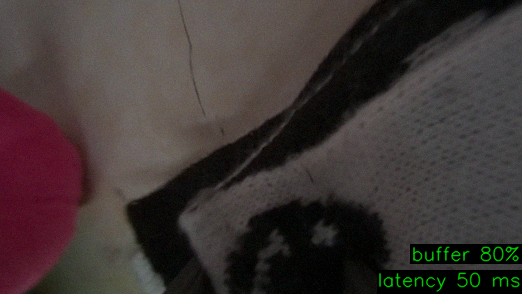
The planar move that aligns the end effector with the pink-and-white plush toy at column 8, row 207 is 5.2 inches left and 0.4 inches up.
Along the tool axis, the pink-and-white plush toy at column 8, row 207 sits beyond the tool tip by 1.1 inches.
